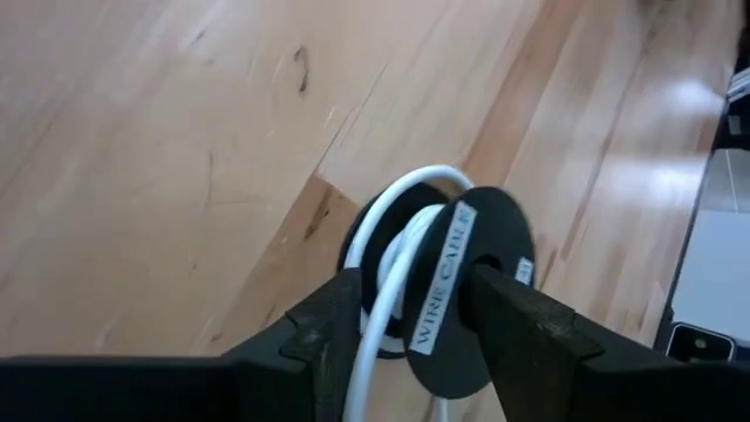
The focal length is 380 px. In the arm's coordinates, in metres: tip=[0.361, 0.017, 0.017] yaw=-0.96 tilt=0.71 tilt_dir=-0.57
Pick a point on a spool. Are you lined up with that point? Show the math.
Spool: pixel (454, 293)
Where the gripper would land if lowered vertically: (412, 280)
Gap right in the image ≈ 0.009 m
Gap up in the image ≈ -0.004 m
Image right, in the arm's axes = (cos(yaw), sin(yaw)) = (cos(-0.96), sin(-0.96)) = (0.574, -0.819)
Image up, in the arm's axes = (-sin(yaw), cos(yaw)) = (0.819, 0.574)
Move = gap right * image right + gap up * image up = 0.009 * (0.574, -0.819) + (-0.004) * (0.819, 0.574) = (0.002, -0.010) m
Goal = tip + move = (0.361, 0.017) + (0.002, -0.010) = (0.363, 0.007) m
Length of the move = sqrt(0.002^2 + (-0.010)^2) = 0.010 m
Lined up (within 0.02 m)? 0.010 < 0.02, so yes
